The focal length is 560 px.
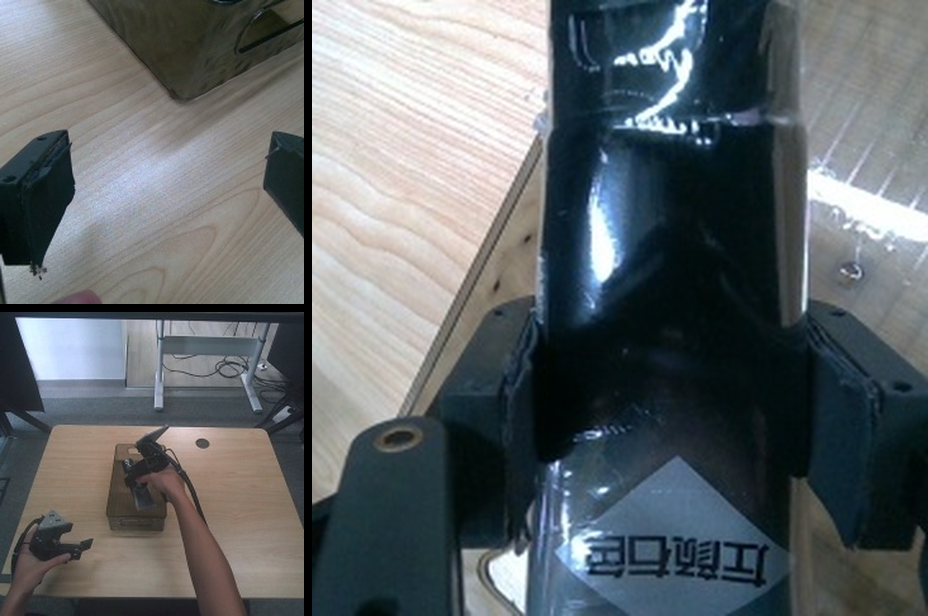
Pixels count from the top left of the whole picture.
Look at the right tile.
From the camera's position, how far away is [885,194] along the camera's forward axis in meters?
0.175

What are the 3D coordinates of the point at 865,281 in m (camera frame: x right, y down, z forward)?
(0.078, -0.009, 0.177)

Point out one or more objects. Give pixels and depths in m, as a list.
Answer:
- black glossy packet (669, 258): 0.078 m

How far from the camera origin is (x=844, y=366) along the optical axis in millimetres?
78

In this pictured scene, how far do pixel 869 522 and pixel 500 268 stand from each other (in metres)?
0.112

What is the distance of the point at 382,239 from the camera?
10.63 inches

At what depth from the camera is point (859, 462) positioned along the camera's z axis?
7.3 cm

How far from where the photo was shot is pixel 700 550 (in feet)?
0.253

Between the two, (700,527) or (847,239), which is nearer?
(700,527)

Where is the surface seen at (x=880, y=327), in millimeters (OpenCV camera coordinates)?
(82, 6, 175)

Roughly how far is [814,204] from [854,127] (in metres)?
0.027

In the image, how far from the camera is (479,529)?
74mm

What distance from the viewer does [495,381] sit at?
0.073m

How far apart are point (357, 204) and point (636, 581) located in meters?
0.258

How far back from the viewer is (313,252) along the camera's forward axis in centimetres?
29.1

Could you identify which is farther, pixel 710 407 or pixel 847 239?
pixel 847 239

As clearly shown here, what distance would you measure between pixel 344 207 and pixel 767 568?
0.904 ft

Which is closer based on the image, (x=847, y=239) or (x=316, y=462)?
(x=847, y=239)
